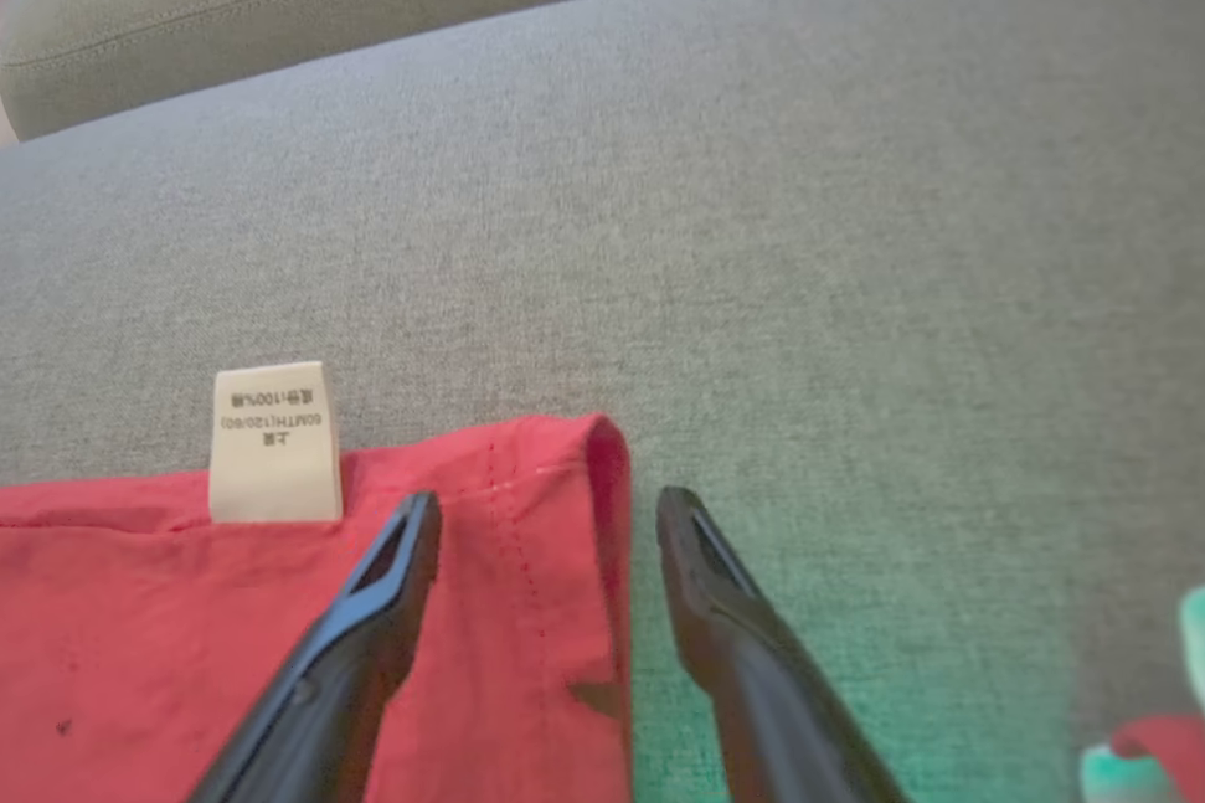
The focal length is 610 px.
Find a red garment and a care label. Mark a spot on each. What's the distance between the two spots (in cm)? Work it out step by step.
Red garment: at (20, 642), depth: about 13.3 cm
Care label: at (273, 433), depth: about 12.6 cm
Difference in the image plane: about 7.6 cm
Depth difference = 13.3 - 12.6 = 0.7 cm
Distance = sqrt(difference in the image plane^2 + depth difference^2) = sqrt(7.6^2 + 0.7^2) = 7.6 cm
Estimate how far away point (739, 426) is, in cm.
12.1
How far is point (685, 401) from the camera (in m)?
0.125
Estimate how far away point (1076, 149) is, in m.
0.131
